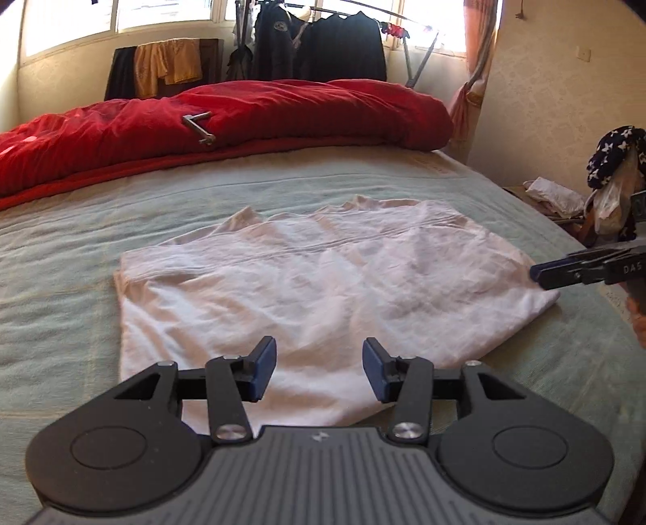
* **range to the surface at <221, 211> (inches):** 15
* **nearest to cam (the surface at <95, 234>|the surface at <290, 395>):** surface at <290, 395>
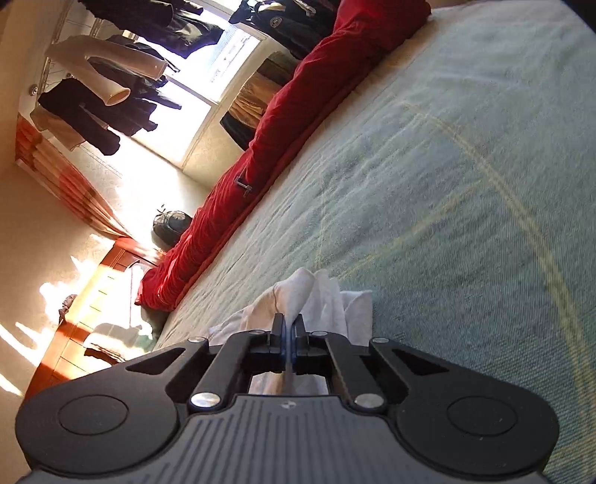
* **range to the surface at <485, 148> (inches):** 5
* **nearest to cam (the surface at <165, 177>|the surface at <382, 72>):** surface at <382, 72>
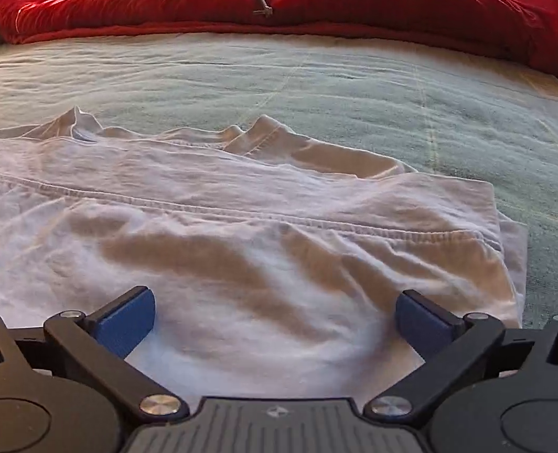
* **range to the surface at <192, 243> (inches):** 7
* **nearest to cam (the surface at <12, 31>|the surface at <351, 391>):** surface at <351, 391>
